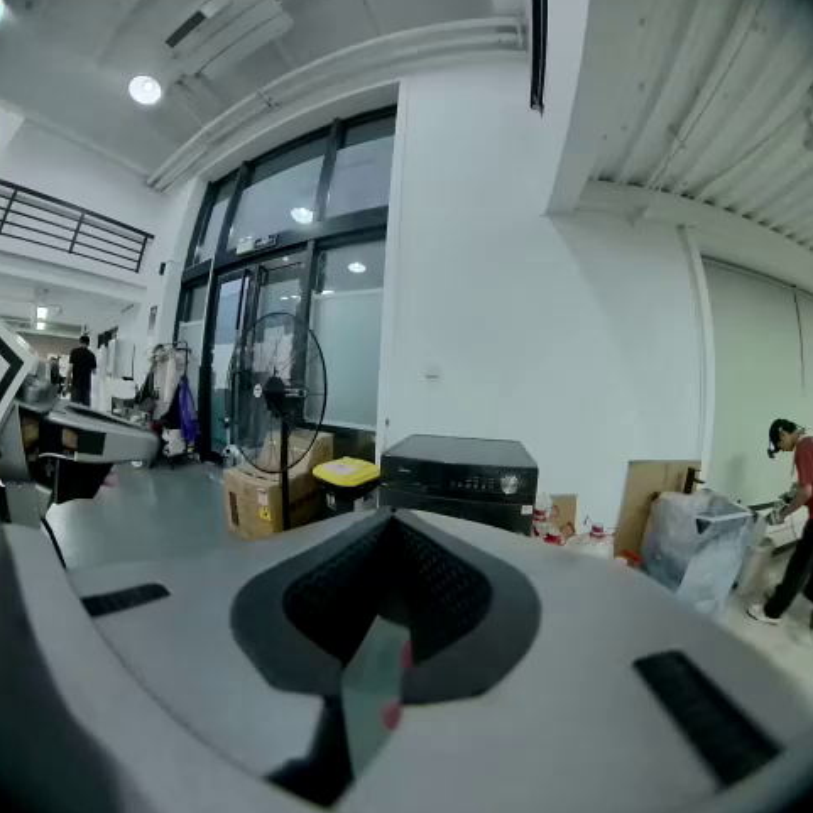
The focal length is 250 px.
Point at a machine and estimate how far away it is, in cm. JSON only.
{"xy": [458, 477], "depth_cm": 88.2}
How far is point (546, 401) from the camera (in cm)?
145.1
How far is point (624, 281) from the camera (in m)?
1.279
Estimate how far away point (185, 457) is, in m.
2.943
